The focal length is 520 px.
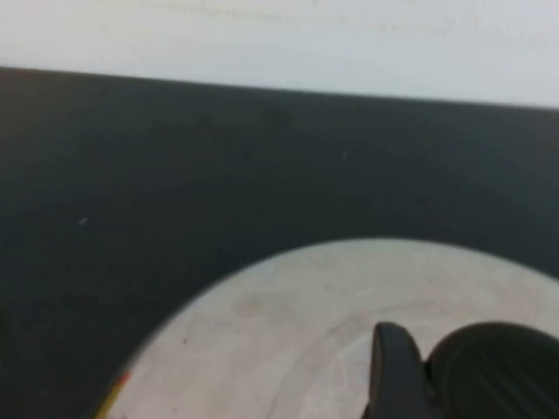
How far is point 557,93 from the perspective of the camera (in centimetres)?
29.5

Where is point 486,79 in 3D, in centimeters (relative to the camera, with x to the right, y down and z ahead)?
(11.9, -7.5, 29.4)

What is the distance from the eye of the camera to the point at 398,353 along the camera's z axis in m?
0.098

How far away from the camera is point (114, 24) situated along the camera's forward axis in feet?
0.938

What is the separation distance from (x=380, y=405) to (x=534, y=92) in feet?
0.880

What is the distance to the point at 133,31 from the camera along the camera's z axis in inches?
11.30

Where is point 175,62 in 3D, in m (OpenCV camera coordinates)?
(-0.053, -0.085, 0.292)

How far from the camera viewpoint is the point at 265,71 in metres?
0.292

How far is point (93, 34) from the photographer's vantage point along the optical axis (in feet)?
0.946

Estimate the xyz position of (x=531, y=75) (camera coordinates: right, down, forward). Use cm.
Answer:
(14.3, -7.7, 29.2)

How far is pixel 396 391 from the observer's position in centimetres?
8.6

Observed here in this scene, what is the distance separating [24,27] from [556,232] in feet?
0.932

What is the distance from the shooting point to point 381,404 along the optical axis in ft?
0.270

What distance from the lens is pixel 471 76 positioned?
292 mm
